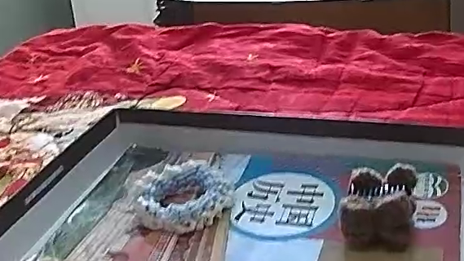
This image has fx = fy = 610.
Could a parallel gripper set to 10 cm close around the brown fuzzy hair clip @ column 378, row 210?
yes

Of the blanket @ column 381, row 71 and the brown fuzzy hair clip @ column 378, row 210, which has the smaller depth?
The brown fuzzy hair clip sits closer.

